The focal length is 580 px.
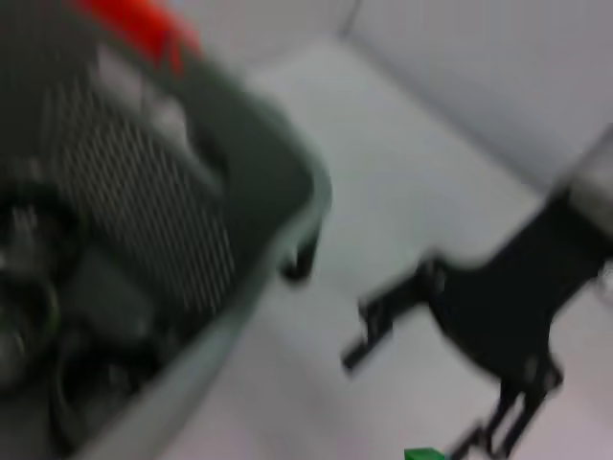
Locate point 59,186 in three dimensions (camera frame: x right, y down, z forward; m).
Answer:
(-0.174, -0.035, 0.427)

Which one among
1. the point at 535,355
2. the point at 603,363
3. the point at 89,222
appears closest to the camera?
the point at 535,355

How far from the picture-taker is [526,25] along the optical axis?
0.720 metres

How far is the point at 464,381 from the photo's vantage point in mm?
538

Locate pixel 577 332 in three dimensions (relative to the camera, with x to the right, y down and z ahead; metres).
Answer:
(0.308, 0.109, 0.655)

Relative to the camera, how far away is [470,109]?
0.802m

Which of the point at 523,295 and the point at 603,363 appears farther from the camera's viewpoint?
the point at 603,363

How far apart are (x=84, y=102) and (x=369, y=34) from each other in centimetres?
55.4

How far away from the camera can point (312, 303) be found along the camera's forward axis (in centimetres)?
53.0

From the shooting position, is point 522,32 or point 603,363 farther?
point 522,32

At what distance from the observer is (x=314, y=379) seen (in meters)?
0.475

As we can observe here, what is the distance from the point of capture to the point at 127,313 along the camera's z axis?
44.0 cm

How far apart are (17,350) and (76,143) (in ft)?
0.467

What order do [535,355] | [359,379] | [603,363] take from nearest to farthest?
[535,355]
[359,379]
[603,363]

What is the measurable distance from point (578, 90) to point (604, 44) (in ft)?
0.195

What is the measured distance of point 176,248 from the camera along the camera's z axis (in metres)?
0.397

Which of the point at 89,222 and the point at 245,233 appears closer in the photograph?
the point at 245,233

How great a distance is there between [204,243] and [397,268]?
0.929ft

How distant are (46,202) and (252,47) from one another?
1.058ft

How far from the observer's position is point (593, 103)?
71.6cm

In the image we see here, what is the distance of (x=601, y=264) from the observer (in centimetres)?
30.4

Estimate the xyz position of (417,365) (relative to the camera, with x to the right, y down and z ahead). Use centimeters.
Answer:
(10.6, 11.9, 52.8)

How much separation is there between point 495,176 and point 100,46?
0.611m
